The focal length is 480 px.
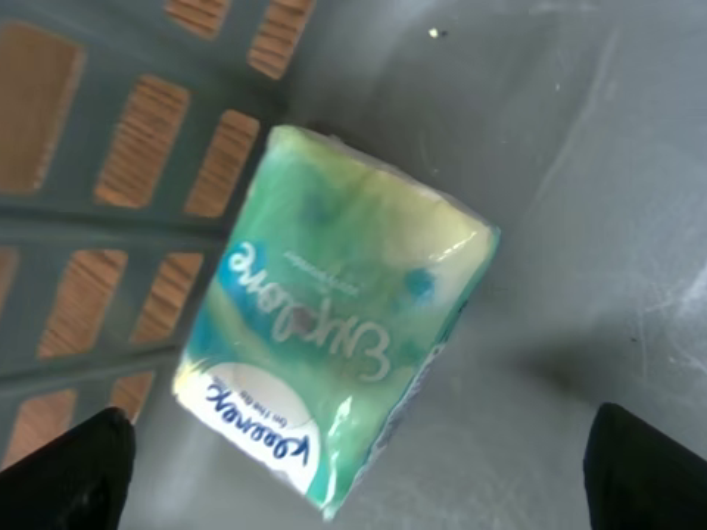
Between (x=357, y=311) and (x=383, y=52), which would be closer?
(x=357, y=311)

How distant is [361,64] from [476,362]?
0.262 feet

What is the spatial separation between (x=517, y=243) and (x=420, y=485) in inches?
2.64

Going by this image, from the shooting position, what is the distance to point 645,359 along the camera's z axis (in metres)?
0.11

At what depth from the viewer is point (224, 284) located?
0.11m

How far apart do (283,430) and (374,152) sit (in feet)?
0.23

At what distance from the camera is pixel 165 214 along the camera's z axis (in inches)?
4.09

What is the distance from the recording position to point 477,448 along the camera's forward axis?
119mm

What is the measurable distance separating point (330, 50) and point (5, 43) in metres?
0.07

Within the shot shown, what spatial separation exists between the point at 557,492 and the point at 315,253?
0.264 ft

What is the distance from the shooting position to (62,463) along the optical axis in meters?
0.07

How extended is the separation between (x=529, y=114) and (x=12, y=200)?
0.11m

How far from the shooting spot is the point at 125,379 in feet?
0.40

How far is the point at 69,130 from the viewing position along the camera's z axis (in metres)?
0.08

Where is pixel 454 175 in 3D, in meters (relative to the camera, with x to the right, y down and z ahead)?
(0.025, -0.022, 0.119)

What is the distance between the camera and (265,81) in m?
0.11

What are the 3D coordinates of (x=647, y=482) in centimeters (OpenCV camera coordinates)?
(4.5, 3.3, 7.4)

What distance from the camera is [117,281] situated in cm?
10.3

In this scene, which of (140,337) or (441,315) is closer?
(441,315)

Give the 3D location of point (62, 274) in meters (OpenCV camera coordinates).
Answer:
(-0.056, 0.002, 0.090)
